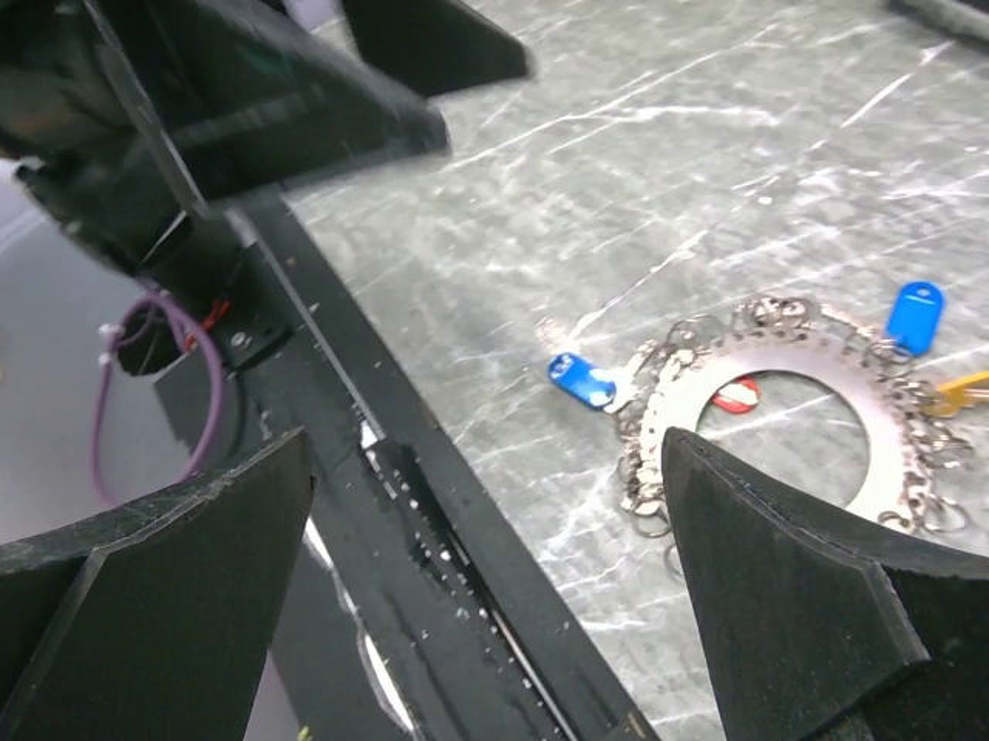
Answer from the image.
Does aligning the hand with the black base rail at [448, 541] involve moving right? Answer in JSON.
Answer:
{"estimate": false}
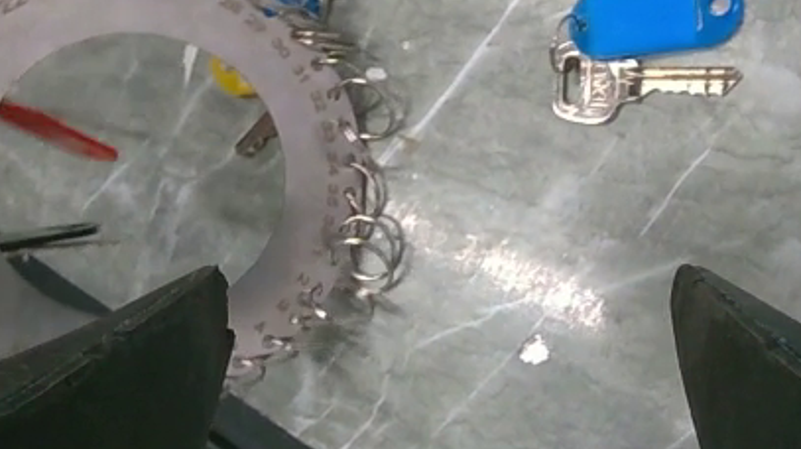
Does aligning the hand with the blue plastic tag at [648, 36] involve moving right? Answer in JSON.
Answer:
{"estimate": true}
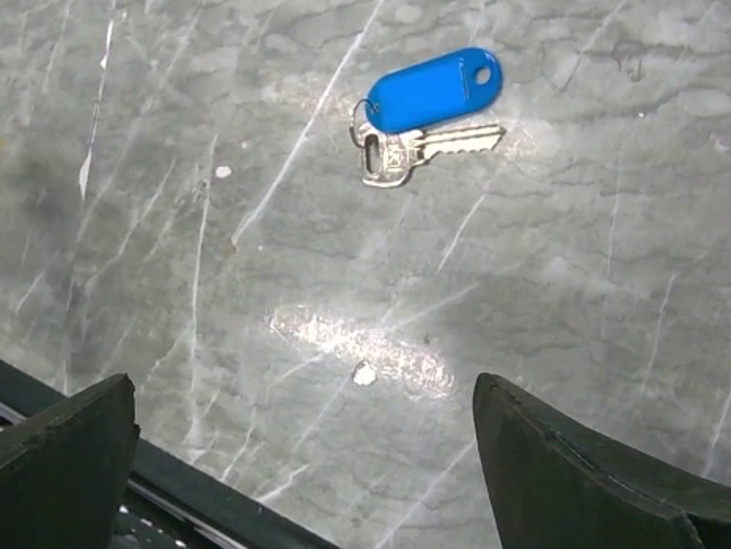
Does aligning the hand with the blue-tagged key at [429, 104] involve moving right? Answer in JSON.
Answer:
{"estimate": true}
